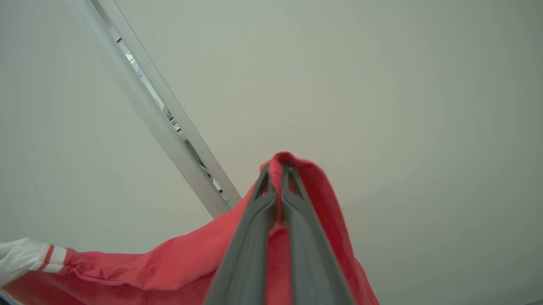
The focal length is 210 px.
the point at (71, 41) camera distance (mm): 407
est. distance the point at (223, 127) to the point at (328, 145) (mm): 191
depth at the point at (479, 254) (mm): 373
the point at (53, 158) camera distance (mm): 474
